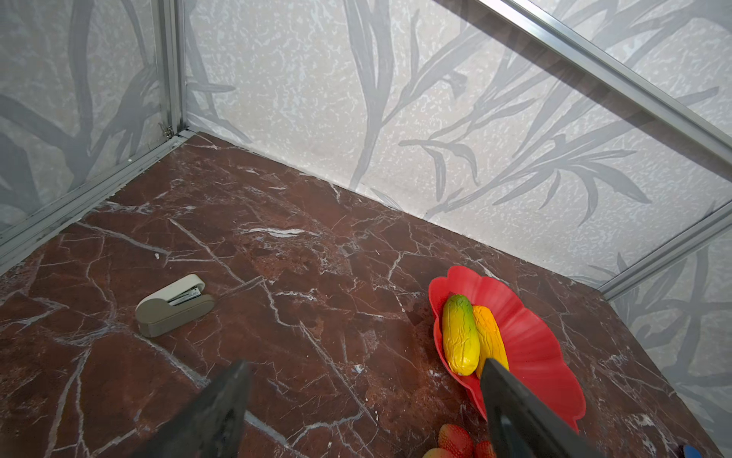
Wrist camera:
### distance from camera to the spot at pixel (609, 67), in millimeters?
427

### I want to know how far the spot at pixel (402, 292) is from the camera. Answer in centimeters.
43.6

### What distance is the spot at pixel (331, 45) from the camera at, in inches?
18.0

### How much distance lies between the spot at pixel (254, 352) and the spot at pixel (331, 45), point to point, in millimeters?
471

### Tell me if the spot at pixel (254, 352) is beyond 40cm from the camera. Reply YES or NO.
NO

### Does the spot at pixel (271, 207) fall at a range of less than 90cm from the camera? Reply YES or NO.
YES

